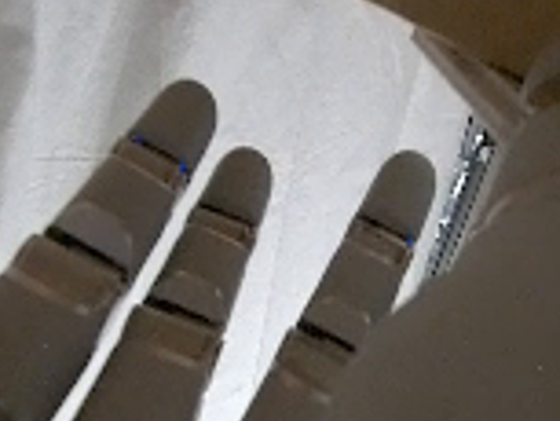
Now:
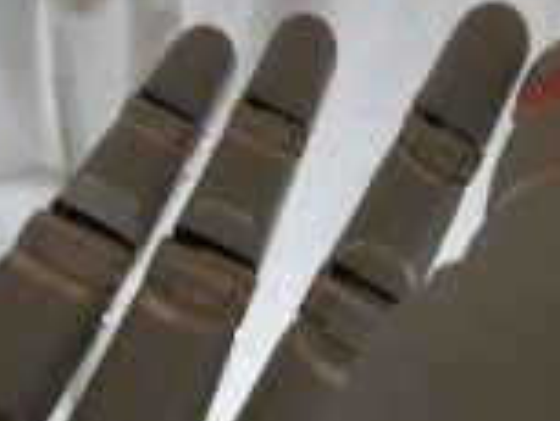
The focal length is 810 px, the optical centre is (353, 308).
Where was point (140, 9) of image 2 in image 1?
out of view
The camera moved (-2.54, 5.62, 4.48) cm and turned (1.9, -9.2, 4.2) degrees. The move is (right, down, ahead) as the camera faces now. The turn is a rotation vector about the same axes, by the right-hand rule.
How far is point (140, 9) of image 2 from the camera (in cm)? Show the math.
Match in image 1: out of view, so can't triangulate
Depth by eye ≈ 69.9 cm
